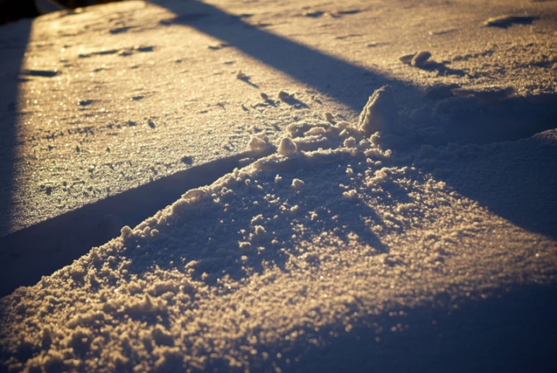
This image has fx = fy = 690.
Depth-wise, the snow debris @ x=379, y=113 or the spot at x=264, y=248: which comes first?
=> the spot at x=264, y=248
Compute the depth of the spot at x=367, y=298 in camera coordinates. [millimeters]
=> 861 millimetres
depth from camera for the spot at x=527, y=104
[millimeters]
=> 1217 millimetres
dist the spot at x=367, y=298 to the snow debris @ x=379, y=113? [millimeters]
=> 418 millimetres
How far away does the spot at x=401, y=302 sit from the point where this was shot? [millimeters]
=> 851 millimetres
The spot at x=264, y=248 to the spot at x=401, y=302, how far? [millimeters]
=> 210 millimetres
